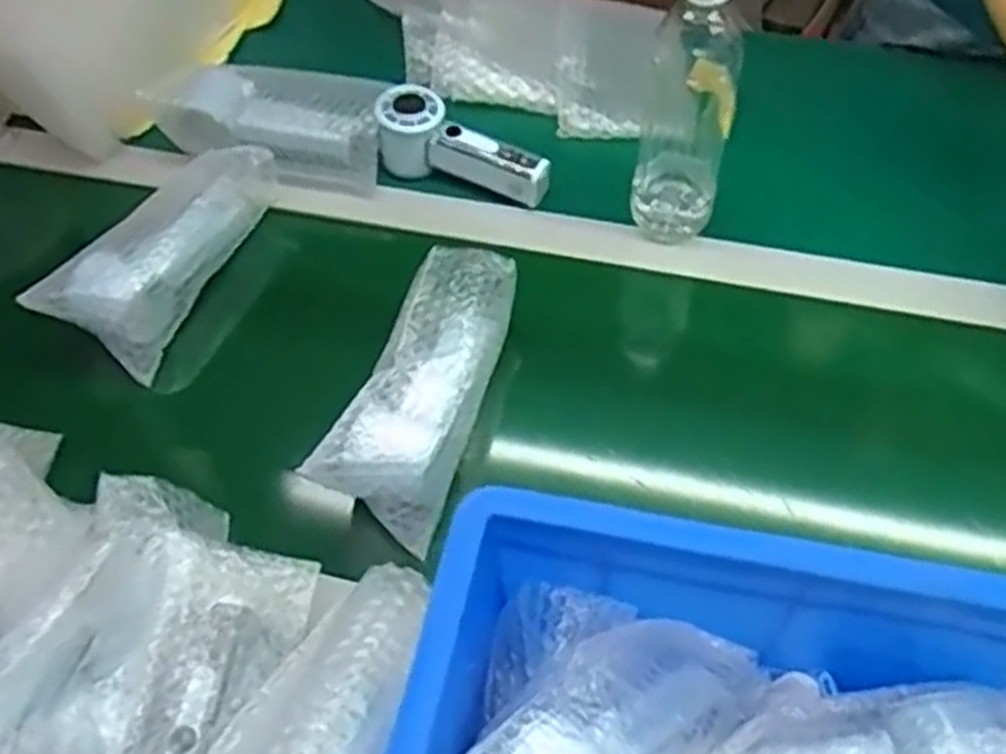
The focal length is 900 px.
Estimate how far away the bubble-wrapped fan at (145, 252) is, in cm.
72.2
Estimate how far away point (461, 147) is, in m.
0.74
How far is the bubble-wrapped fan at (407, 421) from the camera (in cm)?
62.0
